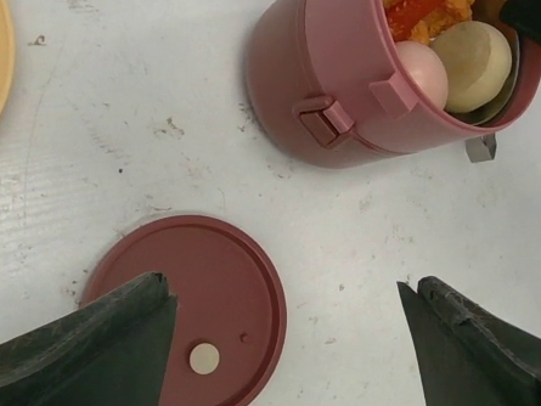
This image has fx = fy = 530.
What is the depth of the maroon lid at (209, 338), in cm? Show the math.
Real size ≈ 14.3 cm
Edges: (144, 226), (246, 403)
Size in pixels = √((246 - 144)² + (403 - 226)²) = 204 px
Depth = focal length × real size / size in pixels = 530 × 14.3 / 204 = 37.2 cm
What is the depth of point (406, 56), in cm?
30.3
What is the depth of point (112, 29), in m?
0.35
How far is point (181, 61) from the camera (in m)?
0.38
